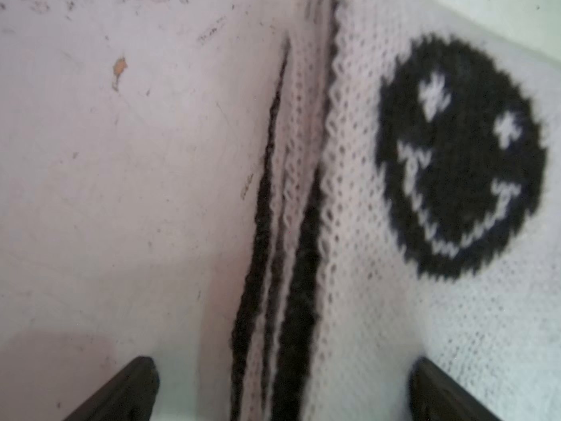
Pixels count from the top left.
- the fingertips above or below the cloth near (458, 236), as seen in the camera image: below
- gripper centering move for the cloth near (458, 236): right: 2.1 inches; up: 1.9 inches
